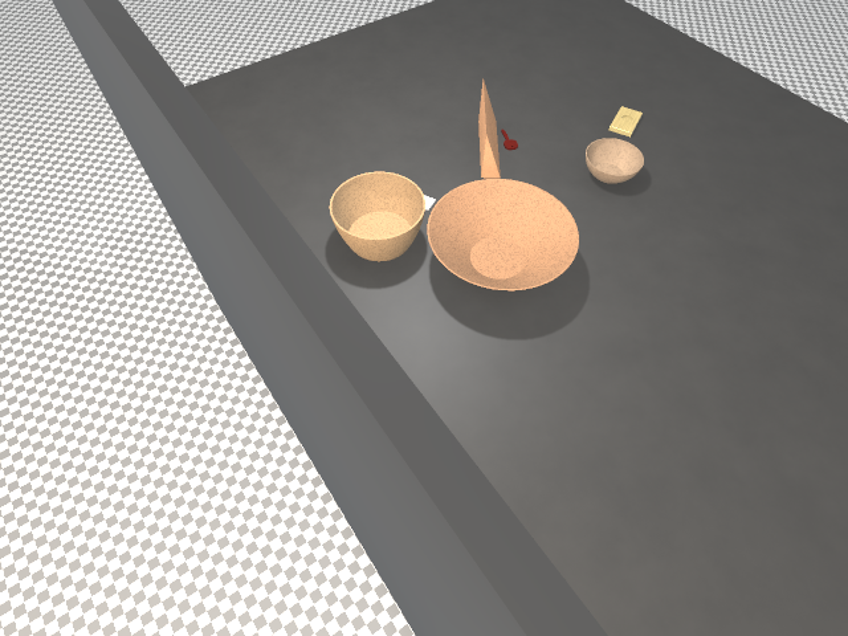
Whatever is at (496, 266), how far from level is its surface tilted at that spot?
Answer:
Around 0 degrees.
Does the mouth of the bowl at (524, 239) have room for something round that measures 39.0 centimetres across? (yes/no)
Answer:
No.
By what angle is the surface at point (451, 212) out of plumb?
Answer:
Around 46 degrees.
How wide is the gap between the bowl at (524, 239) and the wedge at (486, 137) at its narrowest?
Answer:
Around 7.5 centimetres.
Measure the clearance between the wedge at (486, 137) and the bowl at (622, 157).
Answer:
Around 14.6 centimetres.
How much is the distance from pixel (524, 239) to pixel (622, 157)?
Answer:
Around 27.2 centimetres.
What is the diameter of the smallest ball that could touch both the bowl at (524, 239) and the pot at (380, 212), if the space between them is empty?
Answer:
Around 0.8 centimetres.
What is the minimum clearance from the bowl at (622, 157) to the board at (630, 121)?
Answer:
Around 7.7 centimetres.
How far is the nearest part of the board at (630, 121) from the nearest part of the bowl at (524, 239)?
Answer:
Around 29.2 centimetres.
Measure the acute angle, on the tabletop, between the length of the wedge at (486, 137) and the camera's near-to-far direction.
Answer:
Around 1 degree.
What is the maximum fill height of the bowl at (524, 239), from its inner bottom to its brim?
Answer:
Around 6.1 centimetres.
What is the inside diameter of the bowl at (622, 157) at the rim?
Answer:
Around 9.4 centimetres.
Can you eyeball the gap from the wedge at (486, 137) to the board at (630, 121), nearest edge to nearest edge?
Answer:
Around 21.1 centimetres.
